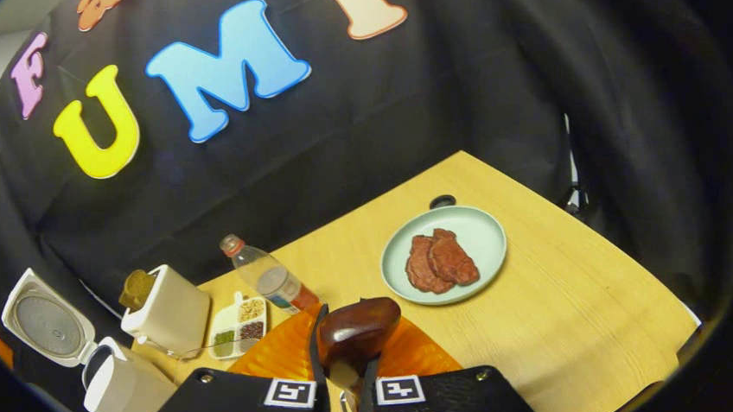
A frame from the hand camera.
[request] How far away does the point at (544, 146) sit from the point where this was shot?
[reply] 64.2 cm.
[request] From the camera, how far is the wooden spoon at (353, 333)?
[reply] That's 8.8 cm.
[request] Looking at this photo, what's the depth of the bottle at (266, 275)?
[reply] Approximately 36.3 cm.
